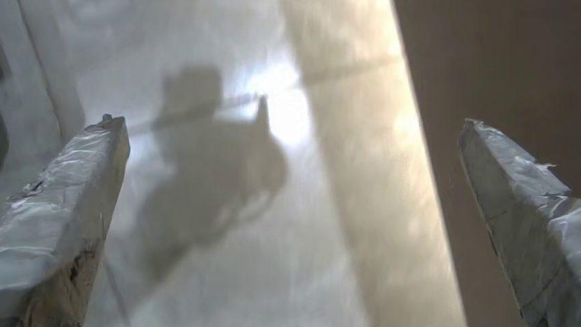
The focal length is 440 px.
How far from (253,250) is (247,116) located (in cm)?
18.7

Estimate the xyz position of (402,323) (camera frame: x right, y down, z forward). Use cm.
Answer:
(16.0, 23.2, 64.7)

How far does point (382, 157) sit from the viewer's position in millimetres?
609

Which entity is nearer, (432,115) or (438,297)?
(432,115)

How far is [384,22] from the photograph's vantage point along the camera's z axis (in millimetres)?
588

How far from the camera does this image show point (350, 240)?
24.30 inches

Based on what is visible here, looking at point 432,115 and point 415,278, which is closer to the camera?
point 432,115

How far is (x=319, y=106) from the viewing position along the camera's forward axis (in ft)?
1.942

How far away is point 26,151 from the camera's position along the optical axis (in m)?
0.574

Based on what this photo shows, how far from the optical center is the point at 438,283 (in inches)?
25.40

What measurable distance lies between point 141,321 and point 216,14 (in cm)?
44.5

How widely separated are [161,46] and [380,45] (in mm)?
289

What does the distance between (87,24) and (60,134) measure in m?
0.153

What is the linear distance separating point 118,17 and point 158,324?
43.1cm

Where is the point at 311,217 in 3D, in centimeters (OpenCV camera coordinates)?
(2.8, 7.4, 61.1)

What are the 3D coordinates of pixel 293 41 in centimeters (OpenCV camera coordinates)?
(0.2, -16.1, 57.7)

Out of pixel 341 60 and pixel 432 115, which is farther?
pixel 341 60

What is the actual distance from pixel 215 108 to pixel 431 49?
304 mm

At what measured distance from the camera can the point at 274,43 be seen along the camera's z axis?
1.891 feet

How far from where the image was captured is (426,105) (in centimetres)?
39.4

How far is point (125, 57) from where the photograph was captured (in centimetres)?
56.0
